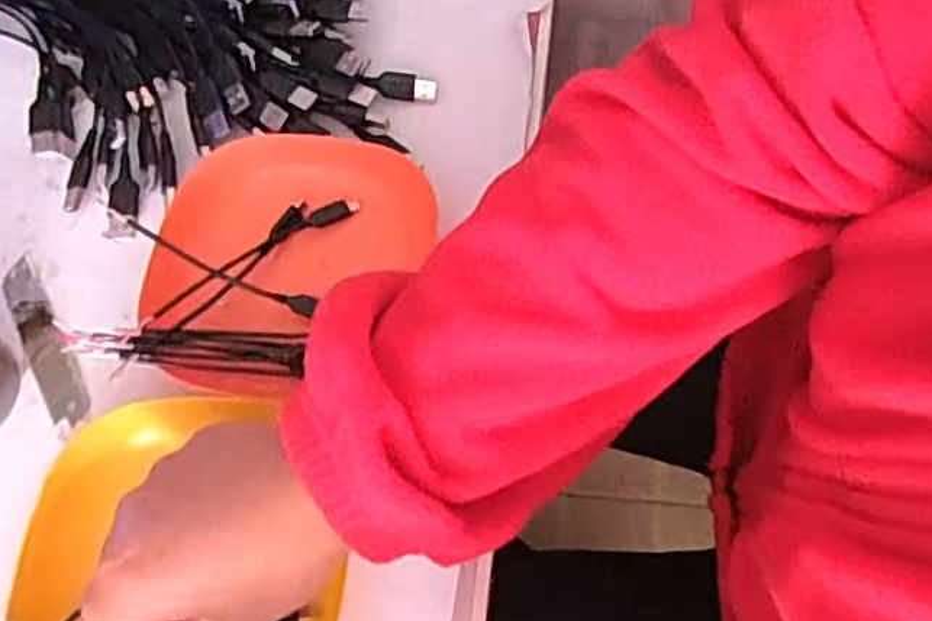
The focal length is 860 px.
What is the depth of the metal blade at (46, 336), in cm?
43.9
